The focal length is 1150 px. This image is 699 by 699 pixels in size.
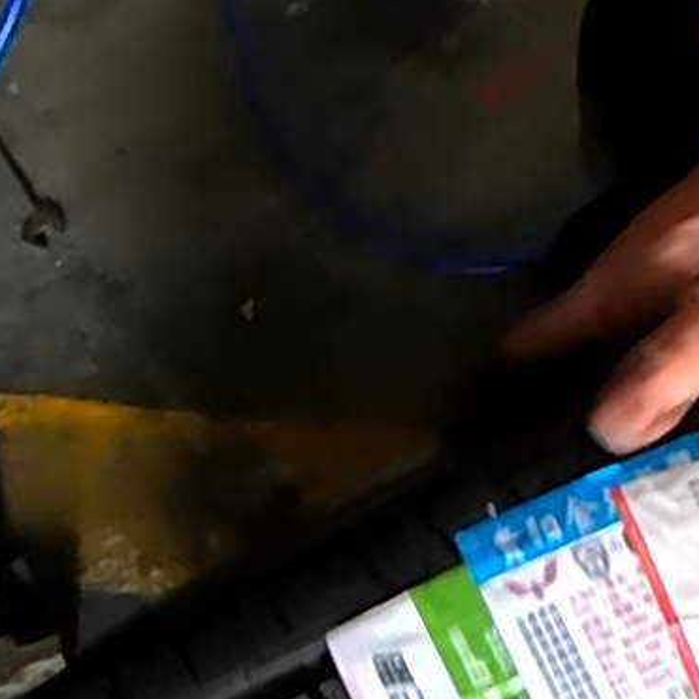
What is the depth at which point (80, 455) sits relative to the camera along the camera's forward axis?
2.895 feet

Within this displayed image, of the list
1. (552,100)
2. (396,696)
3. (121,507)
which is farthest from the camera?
(552,100)

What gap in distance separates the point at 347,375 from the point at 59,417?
22.7 centimetres

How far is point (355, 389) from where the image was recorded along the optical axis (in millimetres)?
917

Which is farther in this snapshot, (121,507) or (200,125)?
(200,125)

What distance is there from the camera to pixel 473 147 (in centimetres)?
98.3

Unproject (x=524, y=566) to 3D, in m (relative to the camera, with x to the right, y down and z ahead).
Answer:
(0.049, 0.061, 0.322)

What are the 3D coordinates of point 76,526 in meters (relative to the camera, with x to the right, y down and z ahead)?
(-0.206, 0.134, 0.868)

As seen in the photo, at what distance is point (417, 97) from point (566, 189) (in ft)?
0.527

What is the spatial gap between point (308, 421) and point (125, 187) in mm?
254

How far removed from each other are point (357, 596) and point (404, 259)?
2.116 ft

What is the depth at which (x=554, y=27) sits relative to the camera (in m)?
1.039

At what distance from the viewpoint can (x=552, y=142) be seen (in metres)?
0.973

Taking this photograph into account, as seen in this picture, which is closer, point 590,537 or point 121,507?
point 590,537

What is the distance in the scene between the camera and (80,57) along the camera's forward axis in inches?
40.07

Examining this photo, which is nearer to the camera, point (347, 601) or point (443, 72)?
point (347, 601)

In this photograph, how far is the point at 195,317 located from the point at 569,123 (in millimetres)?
353

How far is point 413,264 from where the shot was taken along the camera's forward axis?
0.952 metres

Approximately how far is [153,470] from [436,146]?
363 millimetres

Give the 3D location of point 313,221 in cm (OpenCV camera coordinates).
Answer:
(-3.0, -10.6, 96.0)

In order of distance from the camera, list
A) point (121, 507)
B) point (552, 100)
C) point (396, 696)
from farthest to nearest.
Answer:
point (552, 100) > point (121, 507) > point (396, 696)

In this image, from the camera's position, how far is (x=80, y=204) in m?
0.959

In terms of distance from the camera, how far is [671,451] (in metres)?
0.337
